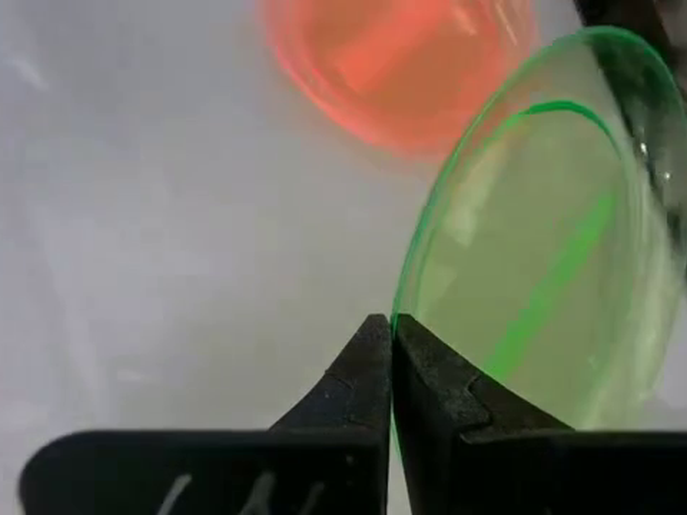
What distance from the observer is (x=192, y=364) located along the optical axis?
8.06 inches

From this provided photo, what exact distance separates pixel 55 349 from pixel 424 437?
0.580 ft

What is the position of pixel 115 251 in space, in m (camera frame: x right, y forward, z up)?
(-0.100, 0.204, 0.003)

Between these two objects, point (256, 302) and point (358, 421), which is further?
point (256, 302)

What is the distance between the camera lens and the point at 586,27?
31.3 centimetres

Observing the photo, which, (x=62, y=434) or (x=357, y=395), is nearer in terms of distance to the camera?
(x=357, y=395)

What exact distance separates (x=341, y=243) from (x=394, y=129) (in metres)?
0.072

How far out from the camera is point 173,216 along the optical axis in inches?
8.41

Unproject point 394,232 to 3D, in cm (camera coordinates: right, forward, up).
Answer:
(2.7, 24.5, 1.3)

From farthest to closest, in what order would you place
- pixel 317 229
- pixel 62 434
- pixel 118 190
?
pixel 317 229 → pixel 118 190 → pixel 62 434

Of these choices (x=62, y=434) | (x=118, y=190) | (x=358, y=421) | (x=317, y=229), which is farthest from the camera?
(x=317, y=229)

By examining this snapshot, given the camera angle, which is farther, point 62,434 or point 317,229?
point 317,229

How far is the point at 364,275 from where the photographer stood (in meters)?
0.236

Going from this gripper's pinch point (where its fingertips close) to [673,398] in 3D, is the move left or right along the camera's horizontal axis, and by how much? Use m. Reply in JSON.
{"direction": "right", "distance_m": 0.191}

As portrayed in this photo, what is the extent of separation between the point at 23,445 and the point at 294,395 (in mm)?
109

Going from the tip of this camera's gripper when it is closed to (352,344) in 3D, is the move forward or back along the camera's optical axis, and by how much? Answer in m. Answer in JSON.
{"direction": "back", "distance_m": 0.021}

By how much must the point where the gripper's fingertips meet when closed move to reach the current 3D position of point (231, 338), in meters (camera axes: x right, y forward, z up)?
(-0.063, 0.102, -0.017)

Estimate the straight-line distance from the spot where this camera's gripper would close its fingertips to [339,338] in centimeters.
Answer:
11.9

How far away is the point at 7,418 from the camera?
182mm

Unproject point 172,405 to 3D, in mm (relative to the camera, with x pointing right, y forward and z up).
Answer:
(-74, 199, -64)

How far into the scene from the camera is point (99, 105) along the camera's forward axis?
21.2 cm

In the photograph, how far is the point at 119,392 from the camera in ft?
0.638

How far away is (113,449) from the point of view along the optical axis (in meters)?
0.034

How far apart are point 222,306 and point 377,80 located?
5.83 inches

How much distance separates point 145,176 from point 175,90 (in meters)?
0.046

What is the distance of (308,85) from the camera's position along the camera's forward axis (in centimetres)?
24.1

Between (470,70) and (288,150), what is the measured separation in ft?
0.414
